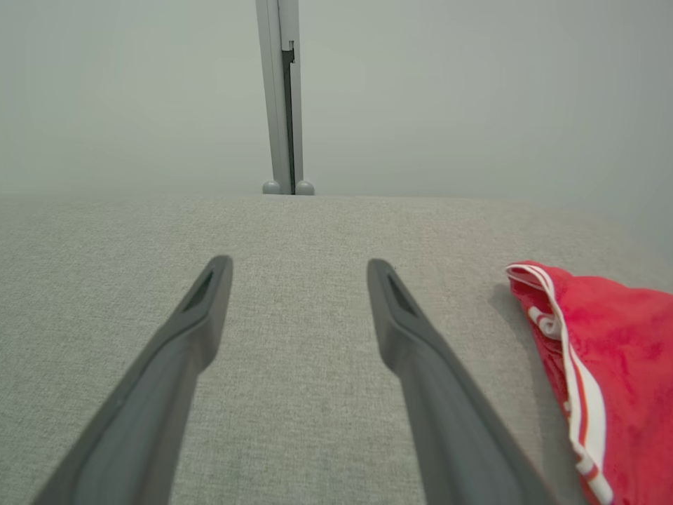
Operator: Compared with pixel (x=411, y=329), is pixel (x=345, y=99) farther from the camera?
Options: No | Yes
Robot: Yes
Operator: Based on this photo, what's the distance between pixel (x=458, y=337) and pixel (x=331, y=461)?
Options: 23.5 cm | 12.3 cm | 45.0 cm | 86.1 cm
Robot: 12.3 cm
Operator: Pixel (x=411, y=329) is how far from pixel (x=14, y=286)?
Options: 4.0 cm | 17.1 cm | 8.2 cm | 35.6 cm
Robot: 35.6 cm
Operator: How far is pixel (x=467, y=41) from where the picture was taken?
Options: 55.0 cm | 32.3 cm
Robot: 55.0 cm
